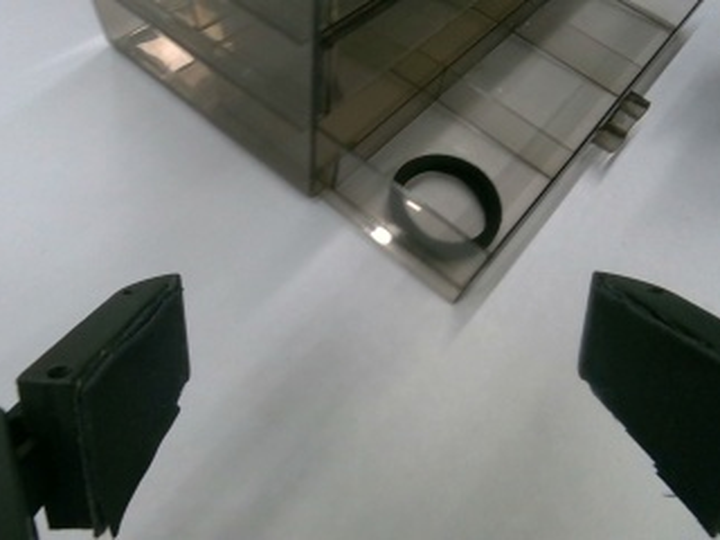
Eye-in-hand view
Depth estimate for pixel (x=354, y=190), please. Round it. Close to 19 cm.
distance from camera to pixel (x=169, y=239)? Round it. Estimated at 18 cm.
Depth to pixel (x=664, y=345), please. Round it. It's 8 cm away.
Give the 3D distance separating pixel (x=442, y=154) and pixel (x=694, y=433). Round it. About 16 cm, straight-line.
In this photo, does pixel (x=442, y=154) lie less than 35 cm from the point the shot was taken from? yes
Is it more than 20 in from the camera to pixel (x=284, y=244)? no
